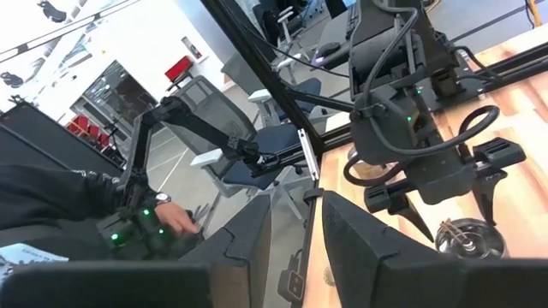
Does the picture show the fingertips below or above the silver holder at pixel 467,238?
above
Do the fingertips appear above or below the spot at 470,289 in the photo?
above
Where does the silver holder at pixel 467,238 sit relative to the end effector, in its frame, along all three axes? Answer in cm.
24.3 right; 17.1 down; 20.3 forward
